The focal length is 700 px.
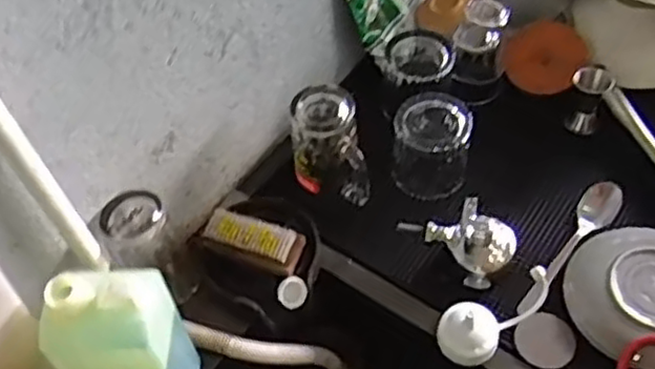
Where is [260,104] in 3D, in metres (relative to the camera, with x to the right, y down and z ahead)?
(-0.076, -0.091, 0.808)

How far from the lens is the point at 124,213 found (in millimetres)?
664

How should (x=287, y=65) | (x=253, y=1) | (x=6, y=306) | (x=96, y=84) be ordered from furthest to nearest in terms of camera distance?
(x=287, y=65) → (x=253, y=1) → (x=96, y=84) → (x=6, y=306)

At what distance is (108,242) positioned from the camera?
0.644 m

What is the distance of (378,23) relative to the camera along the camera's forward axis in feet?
2.995

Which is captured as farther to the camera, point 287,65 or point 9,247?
point 287,65

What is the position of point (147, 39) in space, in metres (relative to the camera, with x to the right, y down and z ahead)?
(-0.157, -0.126, 0.614)

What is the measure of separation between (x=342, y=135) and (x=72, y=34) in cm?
30.0

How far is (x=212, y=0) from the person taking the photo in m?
0.664

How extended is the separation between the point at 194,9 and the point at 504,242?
393 mm

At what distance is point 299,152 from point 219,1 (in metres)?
0.179

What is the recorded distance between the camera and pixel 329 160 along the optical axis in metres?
0.759

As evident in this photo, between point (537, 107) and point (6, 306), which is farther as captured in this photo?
point (537, 107)

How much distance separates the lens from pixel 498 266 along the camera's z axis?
28.89 inches

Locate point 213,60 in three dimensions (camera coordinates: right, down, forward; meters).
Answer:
(-0.115, -0.125, 0.710)

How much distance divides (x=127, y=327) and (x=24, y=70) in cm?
20.6

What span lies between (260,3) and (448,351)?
39.6cm

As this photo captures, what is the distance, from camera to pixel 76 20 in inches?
21.28

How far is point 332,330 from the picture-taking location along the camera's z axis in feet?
2.795

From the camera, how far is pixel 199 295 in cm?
72.9

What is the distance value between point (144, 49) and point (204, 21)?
0.252ft

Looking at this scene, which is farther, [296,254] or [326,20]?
[326,20]

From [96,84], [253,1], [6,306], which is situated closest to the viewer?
[6,306]
